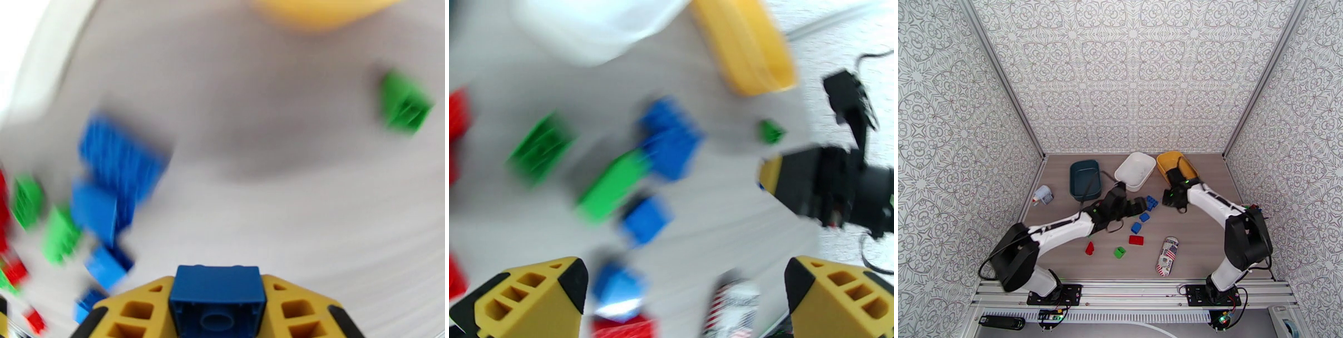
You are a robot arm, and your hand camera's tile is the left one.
How far back from the lens is the small blue lego seen at <216, 297>?

6.6 cm

What is the depth value of the lone green lego seen at <404, 103>?

10.8 cm

So how far is the lone green lego seen at <404, 103> from the small blue lego seen at <216, 297>?

15.2 cm

Using depth, how far is the spot at <208, 312> from the spot at <132, 170>?

10.0 cm

distance from the spot at <242, 217> to the spot at <382, 138>?

11.6 cm

Compare the depth of the spot at <242, 217> and the spot at <208, 312>. Which is farther?

the spot at <242, 217>

